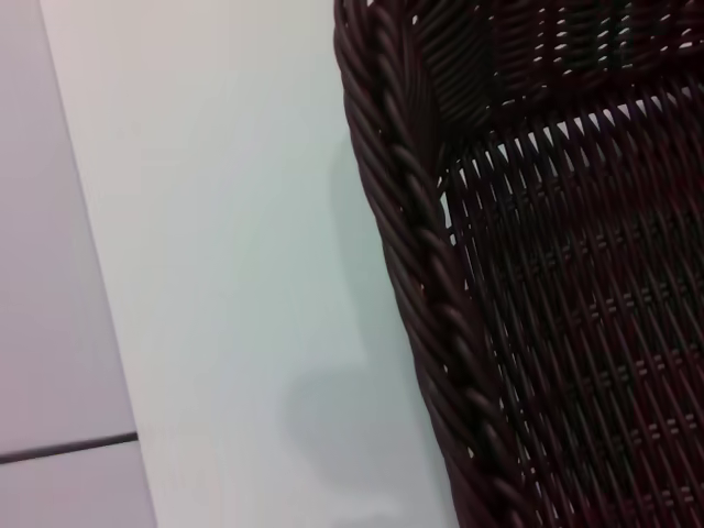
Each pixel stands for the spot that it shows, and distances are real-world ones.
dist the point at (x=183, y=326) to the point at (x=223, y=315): 2.2 cm.
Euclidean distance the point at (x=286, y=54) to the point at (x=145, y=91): 8.2 cm.
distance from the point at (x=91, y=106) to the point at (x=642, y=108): 29.6 cm.
